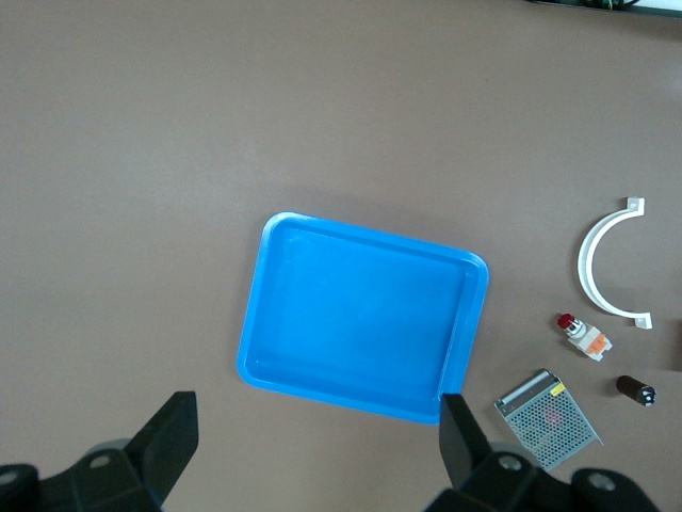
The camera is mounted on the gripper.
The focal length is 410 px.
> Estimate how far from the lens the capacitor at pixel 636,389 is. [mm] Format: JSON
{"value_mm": 608}
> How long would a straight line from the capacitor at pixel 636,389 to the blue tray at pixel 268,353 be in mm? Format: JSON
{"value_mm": 554}
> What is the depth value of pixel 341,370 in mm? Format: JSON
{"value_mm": 638}
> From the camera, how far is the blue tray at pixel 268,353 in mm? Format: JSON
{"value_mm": 635}
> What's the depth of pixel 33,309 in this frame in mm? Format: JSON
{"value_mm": 626}
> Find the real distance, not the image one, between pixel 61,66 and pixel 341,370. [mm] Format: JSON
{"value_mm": 613}
